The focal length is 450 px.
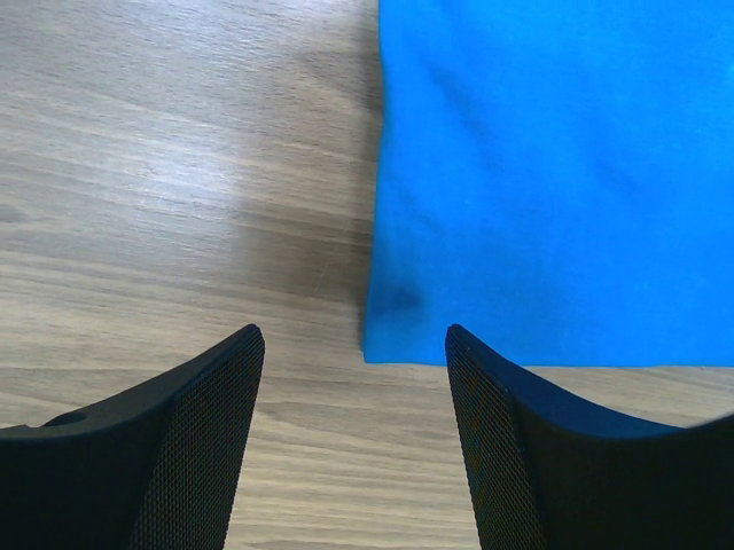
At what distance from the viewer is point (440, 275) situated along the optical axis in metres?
0.17

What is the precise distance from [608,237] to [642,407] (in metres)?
0.10

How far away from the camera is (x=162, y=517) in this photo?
79 mm

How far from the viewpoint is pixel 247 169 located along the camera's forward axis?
14.6cm

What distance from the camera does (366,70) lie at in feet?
0.45

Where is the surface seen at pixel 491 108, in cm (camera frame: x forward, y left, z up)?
(14.2, -3.9, 5.5)

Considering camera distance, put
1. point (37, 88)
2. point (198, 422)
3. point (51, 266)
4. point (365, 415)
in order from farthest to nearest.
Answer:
point (365, 415), point (51, 266), point (37, 88), point (198, 422)

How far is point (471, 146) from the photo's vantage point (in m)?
0.15

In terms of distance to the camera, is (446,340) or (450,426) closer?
(446,340)

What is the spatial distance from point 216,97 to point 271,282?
6.4 centimetres

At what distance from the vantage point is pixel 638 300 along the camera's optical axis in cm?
17.8

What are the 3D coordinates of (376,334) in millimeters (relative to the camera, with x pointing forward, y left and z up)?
(176, -3, -21)

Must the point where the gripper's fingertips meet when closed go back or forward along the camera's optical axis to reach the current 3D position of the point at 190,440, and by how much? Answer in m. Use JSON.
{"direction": "back", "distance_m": 0.058}

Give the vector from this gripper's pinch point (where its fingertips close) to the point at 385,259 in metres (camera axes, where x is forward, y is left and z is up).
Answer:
(0.013, -0.011, 0.024)

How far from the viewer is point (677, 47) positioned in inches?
5.41

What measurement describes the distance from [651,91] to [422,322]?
11.0 cm

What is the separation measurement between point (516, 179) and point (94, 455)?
140mm

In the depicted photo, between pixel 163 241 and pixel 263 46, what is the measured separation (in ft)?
0.24

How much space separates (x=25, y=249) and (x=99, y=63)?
7.0 cm

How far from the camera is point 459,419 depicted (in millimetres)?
131

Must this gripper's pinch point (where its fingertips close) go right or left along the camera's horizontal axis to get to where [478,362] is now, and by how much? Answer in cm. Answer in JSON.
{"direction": "right", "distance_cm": 3.2}

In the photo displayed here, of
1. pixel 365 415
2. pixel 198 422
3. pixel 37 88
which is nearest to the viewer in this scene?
pixel 198 422

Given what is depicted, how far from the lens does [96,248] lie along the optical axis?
154 millimetres

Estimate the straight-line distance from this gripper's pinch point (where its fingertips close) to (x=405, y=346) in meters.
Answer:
0.04

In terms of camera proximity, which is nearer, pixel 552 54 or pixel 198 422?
pixel 198 422

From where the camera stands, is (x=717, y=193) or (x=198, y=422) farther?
(x=717, y=193)

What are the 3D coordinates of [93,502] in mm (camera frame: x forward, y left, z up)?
(61, 38, -30)
